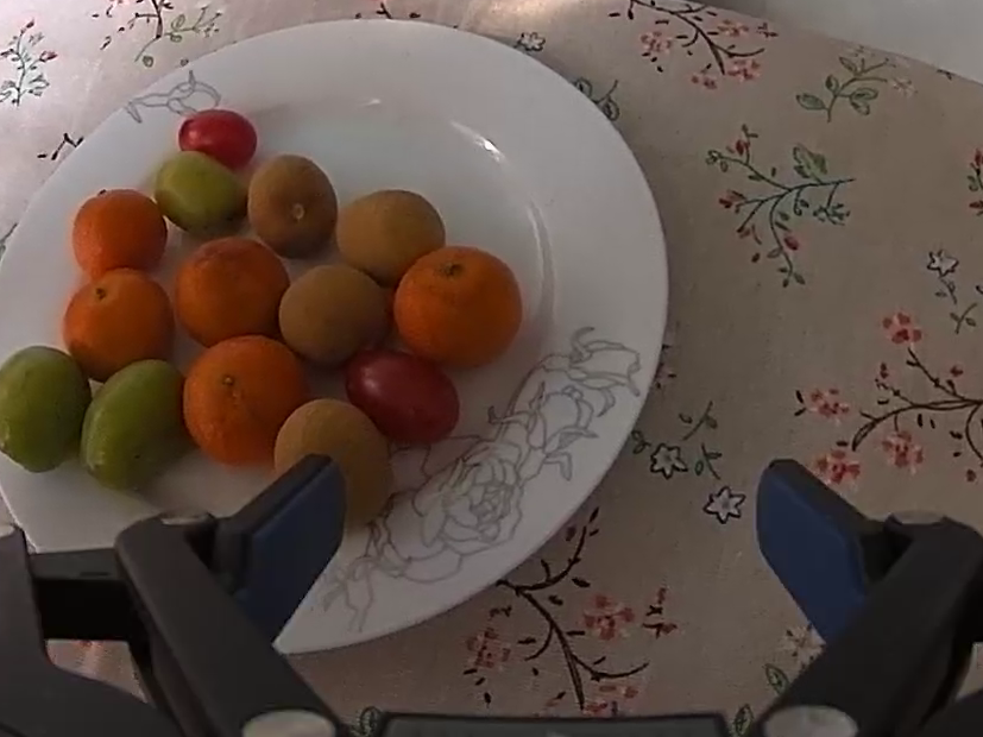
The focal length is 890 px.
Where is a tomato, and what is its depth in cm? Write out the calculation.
Location: (397, 391)
Endpoints: (360, 351), (448, 436)
Apparent size = √((448 - 360)² + (436 - 351)²) = 122 px
Physical size ≈ 3.0 cm
Distance from the camera = focal length · physical size / apparent size = 890 · 3.0 / 122 = 21.9 cm
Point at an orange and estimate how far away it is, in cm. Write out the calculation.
Location: (457, 300)
Endpoints: (399, 286), (518, 326)
Apparent size = √((518 - 399)² + (326 - 286)²) = 126 px
Physical size ≈ 3.1 cm
Distance from the camera = focal length · physical size / apparent size = 890 · 3.1 / 126 = 21.9 cm
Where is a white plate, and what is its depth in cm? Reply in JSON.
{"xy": [530, 177], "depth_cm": 26.1}
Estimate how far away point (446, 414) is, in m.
0.211
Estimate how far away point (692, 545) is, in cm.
20.9
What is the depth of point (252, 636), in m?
0.068
